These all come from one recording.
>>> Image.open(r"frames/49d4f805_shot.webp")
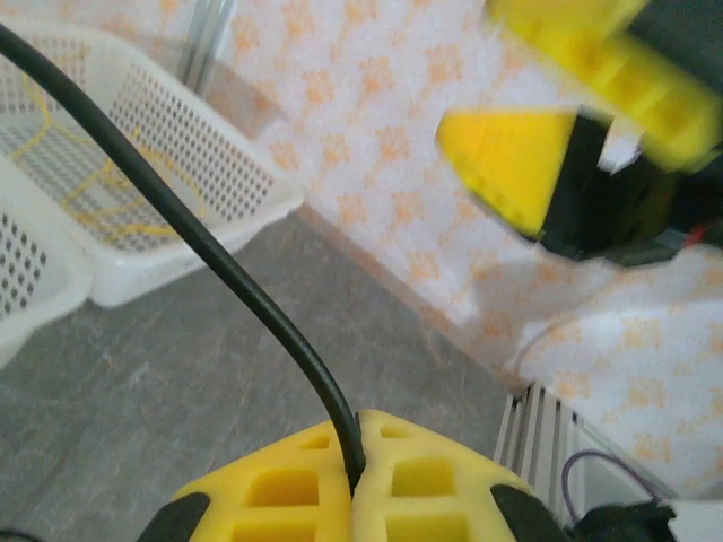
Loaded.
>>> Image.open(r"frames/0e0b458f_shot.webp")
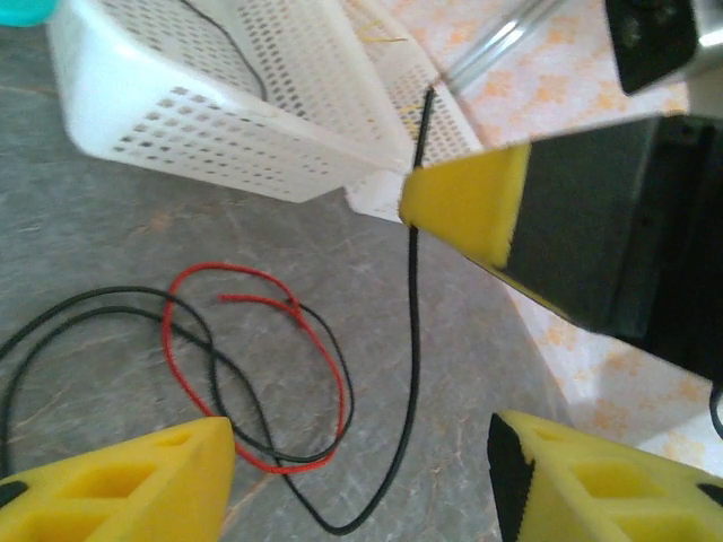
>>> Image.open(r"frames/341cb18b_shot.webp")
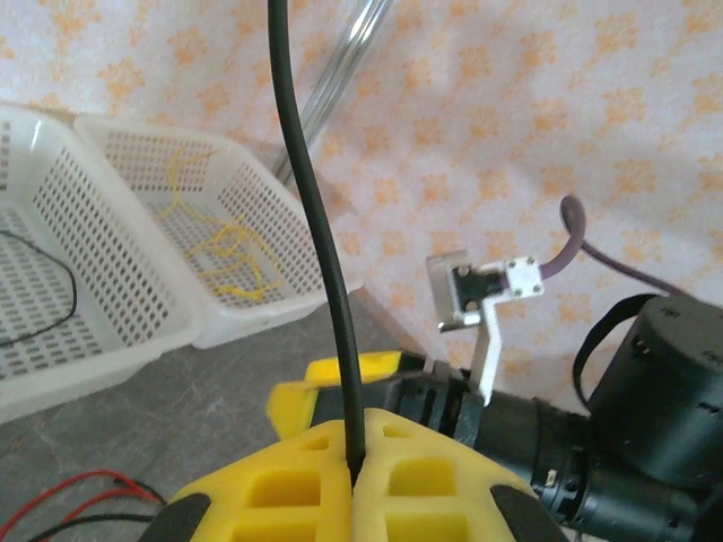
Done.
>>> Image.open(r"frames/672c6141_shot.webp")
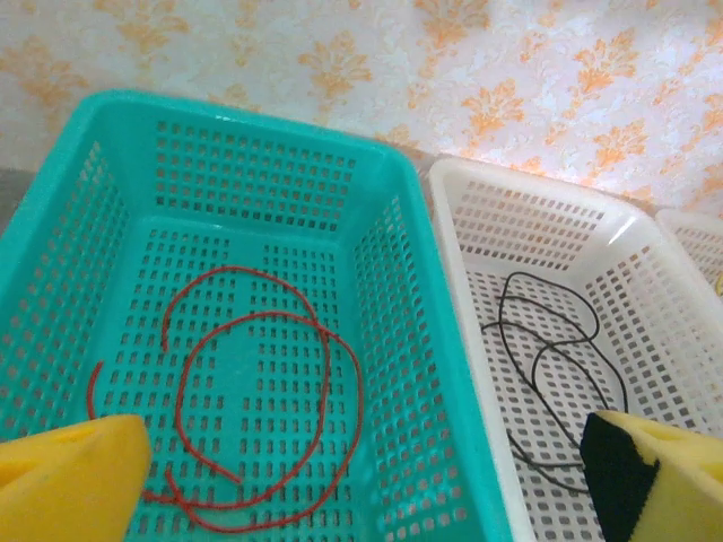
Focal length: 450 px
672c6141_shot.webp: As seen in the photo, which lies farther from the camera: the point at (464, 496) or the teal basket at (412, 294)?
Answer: the teal basket at (412, 294)
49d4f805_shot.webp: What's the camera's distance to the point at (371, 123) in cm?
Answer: 64.1 centimeters
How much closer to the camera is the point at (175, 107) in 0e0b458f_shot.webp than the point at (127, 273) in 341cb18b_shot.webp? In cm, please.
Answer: 21.8 centimeters
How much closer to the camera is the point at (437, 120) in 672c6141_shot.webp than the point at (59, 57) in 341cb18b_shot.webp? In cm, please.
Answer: 9.0 centimeters
